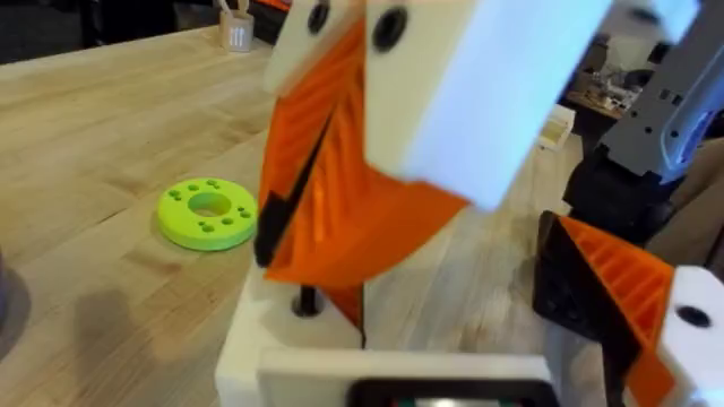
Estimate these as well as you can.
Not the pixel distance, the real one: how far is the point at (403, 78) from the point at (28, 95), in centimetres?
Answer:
57.7 cm
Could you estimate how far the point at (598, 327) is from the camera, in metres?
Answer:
0.103 m
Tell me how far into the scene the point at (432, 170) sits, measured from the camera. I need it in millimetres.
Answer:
95 mm
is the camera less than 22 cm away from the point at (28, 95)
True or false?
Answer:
False
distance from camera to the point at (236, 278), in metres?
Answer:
0.350 m
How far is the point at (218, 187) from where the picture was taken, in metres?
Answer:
0.410 m
